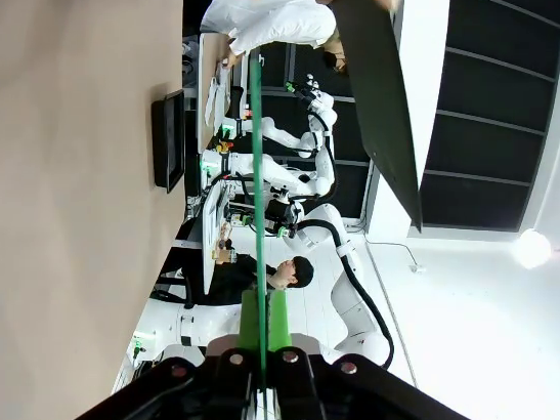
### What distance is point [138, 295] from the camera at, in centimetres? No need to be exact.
~61 cm

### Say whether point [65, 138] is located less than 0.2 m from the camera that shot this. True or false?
false

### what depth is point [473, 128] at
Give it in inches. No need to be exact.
~188 in

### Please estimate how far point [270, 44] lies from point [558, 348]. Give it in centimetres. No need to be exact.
~524 cm

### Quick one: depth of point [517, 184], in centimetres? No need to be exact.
~519 cm

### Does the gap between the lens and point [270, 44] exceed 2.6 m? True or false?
true

